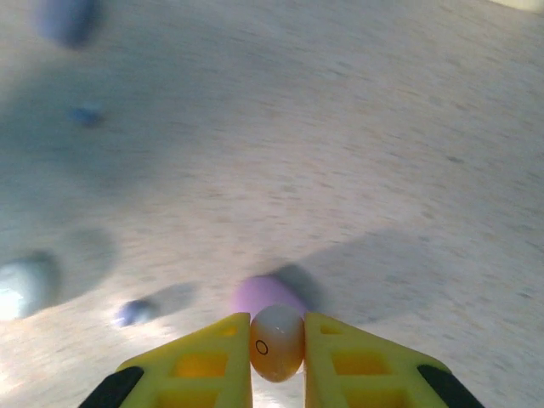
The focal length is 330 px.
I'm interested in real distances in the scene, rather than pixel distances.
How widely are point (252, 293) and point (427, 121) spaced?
178mm

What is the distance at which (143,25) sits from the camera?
0.290 meters

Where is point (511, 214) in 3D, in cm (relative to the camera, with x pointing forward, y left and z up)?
(22.8, -16.5, -0.5)

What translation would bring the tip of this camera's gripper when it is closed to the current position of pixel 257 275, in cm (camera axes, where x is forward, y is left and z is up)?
(15.9, 1.4, -1.7)

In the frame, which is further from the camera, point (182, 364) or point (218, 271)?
point (218, 271)

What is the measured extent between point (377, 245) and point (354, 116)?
0.099 meters

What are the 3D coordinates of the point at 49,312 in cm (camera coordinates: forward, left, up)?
(27.8, 18.9, -8.9)

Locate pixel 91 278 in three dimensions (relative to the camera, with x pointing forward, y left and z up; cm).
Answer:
(27.5, 15.1, -5.9)

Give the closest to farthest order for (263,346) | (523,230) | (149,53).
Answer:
(263,346) < (523,230) < (149,53)

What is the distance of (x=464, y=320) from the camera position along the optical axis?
227 millimetres

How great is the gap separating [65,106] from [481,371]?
0.391m

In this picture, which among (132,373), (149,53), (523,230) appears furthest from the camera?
(149,53)

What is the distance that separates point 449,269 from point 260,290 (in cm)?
13.2

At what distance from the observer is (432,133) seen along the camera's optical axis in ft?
0.793

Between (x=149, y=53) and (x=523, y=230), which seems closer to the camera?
(x=523, y=230)

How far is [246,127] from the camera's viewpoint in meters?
0.265

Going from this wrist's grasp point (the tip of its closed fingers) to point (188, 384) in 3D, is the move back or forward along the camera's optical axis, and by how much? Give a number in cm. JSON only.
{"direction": "back", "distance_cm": 3.5}

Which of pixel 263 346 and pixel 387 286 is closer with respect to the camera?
pixel 263 346

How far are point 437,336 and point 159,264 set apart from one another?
213 mm

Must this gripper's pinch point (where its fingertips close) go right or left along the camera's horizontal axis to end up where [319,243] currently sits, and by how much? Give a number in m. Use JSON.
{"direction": "right", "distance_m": 0.033}

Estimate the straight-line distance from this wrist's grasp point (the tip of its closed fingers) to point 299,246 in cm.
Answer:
15.8

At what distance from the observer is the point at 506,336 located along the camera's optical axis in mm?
221

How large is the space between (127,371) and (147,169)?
0.776 feet

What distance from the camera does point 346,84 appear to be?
256 mm

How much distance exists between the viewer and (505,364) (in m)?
0.220

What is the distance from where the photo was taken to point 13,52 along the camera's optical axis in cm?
31.1

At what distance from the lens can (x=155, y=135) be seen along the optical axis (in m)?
0.278
